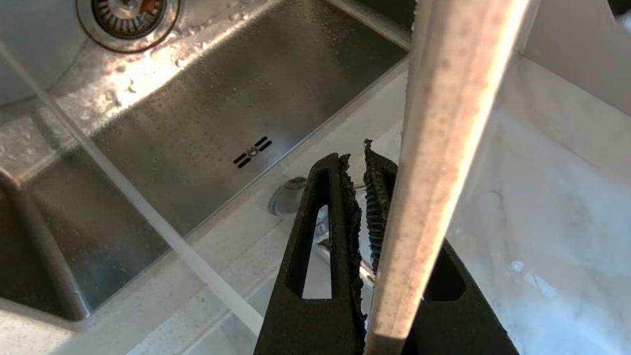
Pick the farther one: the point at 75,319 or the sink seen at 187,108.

The sink seen at 187,108

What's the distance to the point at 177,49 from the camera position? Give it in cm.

~54.7 centimetres

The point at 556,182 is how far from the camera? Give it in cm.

~55.6 centimetres

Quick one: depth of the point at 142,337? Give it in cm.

~49.1 centimetres

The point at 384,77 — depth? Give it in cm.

~54.1 centimetres

